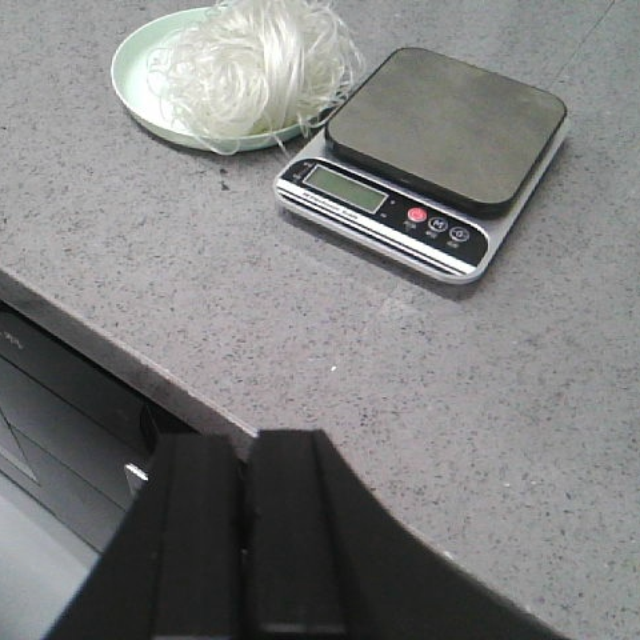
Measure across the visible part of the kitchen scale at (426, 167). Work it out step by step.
Real size ≈ 14.1 cm
Opposite edges: (335, 112), (525, 202)
Size in the image = √((525 − 335)² + (202 − 112)²) = 210 px
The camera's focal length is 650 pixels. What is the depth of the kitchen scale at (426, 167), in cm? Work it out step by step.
Distance from the camera = focal length × real size / size in the image = 650 × 14.1 / 210 = 43.6 cm
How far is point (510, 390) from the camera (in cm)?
37.1
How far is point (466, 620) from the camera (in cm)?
6.8
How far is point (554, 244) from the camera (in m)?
0.439
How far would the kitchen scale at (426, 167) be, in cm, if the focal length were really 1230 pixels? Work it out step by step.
Distance from the camera = focal length × real size / size in the image = 1230 × 14.1 / 210 = 82.6 cm
